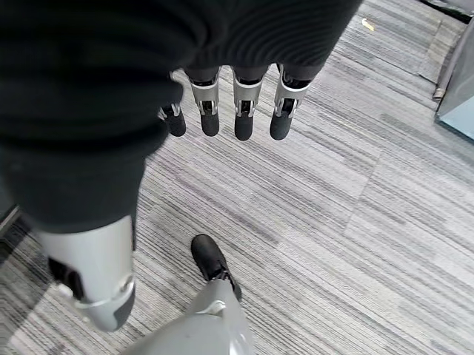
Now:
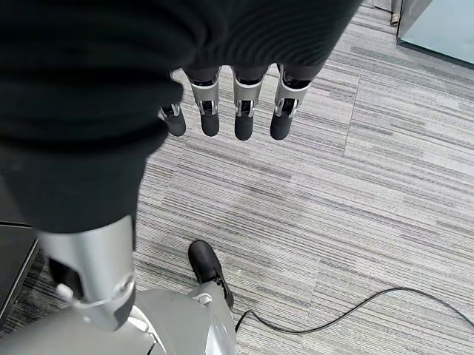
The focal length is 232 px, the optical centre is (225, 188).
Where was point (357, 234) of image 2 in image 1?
[335, 332]
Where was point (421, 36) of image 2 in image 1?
[464, 121]
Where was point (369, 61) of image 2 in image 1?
[398, 134]
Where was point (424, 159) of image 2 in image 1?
[435, 262]
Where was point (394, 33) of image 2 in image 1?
[434, 109]
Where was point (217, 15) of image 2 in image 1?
on the gripper
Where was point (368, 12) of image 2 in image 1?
[410, 79]
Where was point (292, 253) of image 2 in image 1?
[254, 334]
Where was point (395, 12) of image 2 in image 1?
[441, 87]
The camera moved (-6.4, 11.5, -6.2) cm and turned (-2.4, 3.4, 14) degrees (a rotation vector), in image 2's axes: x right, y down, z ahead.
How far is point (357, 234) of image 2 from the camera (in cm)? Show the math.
In image 1: (335, 332)
Lens distortion: small
With the camera's turn undone = (335, 332) rotated by (2.4, -3.4, -14) degrees = (345, 288)
Parallax in y = 288 - 234 = 54 px
Pixels from centre = 288 - 188 = 100 px
Depth = (focal length · move down - pixels from centre · move ahead) / parallax = (232 · 11.5 - 100 · (-6.2)) / 54 = (2668 - (-620)) / 54 = 3288 / 54 = 60.9 cm
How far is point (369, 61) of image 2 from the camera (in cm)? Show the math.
In image 1: (398, 134)
Lens distortion: small
With the camera's turn undone = (398, 134) rotated by (2.4, -3.4, -14) degrees = (361, 88)
Parallax in y = 88 - 61 = 27 px
Pixels from centre = 88 - 188 = -100 px
Depth = (focal length · move down - pixels from centre · move ahead) / parallax = (232 · 11.5 - (-100) · (-6.2)) / 27 = (2668 - 620) / 27 = 2048 / 27 = 75.9 cm
